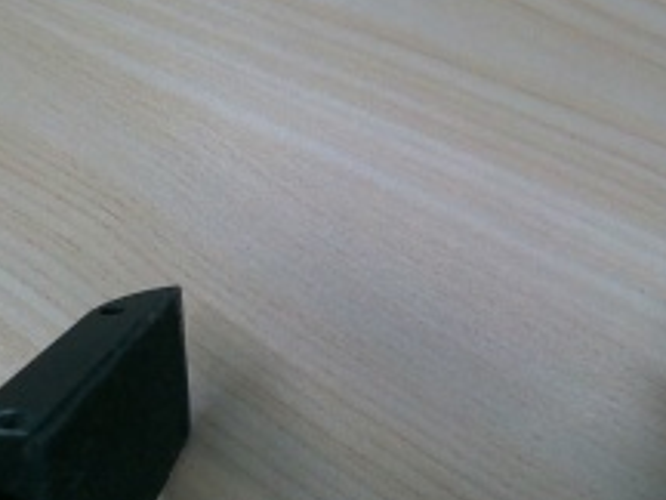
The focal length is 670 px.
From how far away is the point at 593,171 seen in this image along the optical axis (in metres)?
0.125

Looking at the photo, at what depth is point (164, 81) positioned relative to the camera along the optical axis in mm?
143

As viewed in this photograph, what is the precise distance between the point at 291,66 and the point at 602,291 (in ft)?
0.255

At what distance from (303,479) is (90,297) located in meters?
0.049

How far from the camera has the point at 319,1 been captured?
152 mm

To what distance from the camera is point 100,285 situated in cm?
12.1

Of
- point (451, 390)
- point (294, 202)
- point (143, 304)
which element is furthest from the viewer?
point (294, 202)

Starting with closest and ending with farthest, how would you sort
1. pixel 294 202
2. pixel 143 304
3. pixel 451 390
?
pixel 143 304, pixel 451 390, pixel 294 202

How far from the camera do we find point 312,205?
0.126 meters

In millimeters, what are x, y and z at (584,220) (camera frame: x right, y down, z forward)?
(46, -5, 120)

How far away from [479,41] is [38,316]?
102mm

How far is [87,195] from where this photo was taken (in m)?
0.130

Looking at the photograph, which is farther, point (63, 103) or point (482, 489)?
point (63, 103)

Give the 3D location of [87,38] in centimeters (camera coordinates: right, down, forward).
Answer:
(-5.3, -4.6, 15.1)

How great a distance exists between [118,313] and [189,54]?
0.081 metres

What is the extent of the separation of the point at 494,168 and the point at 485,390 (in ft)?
0.144

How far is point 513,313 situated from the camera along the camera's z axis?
0.112 meters

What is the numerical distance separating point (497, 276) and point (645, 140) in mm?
43

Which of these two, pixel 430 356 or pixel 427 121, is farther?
pixel 427 121

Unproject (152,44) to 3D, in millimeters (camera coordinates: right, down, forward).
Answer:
(-38, -44, 149)

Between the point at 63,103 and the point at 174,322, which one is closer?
the point at 174,322

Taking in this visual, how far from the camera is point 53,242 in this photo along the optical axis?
0.412 ft

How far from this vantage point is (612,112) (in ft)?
0.431
